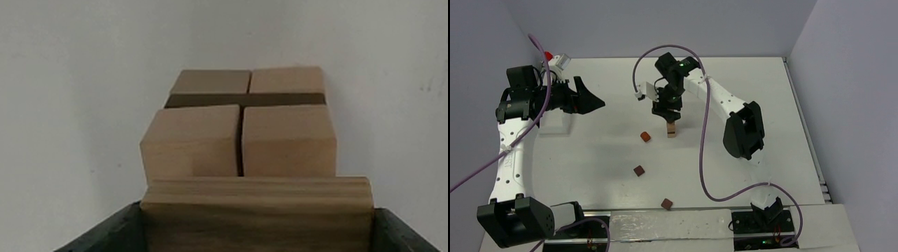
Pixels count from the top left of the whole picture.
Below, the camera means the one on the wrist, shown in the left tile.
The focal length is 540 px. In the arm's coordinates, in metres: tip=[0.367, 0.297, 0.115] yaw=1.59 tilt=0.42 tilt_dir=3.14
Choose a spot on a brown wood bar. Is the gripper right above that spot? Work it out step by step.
Brown wood bar: pixel (258, 236)
Where the gripper would land: (258, 216)
Offset right in the image ≈ 0.000 m
Offset up in the image ≈ 0.001 m
Image right, in the arm's axes = (cos(yaw), sin(yaw)) = (cos(1.59), sin(1.59)) = (-0.019, 1.000)
Image up, in the arm's axes = (-sin(yaw), cos(yaw)) = (-1.000, -0.019)
Move = offset right × image right + offset up × image up = 0.000 × (-0.019, 1.000) + 0.001 × (-1.000, -0.019) = (-0.001, 0.000) m
Goal = tip + move = (0.367, 0.297) + (-0.001, 0.000) = (0.366, 0.297) m
Length of the move = √((-0.001)² + 0.000²) = 0.001 m
Lined up (within 0.02 m)? 0.001 < 0.02, so yes
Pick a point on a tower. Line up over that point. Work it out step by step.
Tower: pixel (240, 136)
Where the gripper would land: (258, 216)
Offset right in the image ≈ -0.008 m
Offset up in the image ≈ 0.007 m
Image right, in the arm's axes = (cos(yaw), sin(yaw)) = (cos(1.59), sin(1.59)) = (-0.019, 1.000)
Image up, in the arm's axes = (-sin(yaw), cos(yaw)) = (-1.000, -0.019)
Move = offset right × image right + offset up × image up = -0.008 × (-0.019, 1.000) + 0.007 × (-1.000, -0.019) = (-0.007, -0.008) m
Goal = tip + move = (0.367, 0.297) + (-0.007, -0.008) = (0.360, 0.289) m
Length of the move = √((-0.007)² + (-0.008)²) = 0.011 m
Lined up before the move (within 0.02 m)? 0.011 < 0.02, so yes
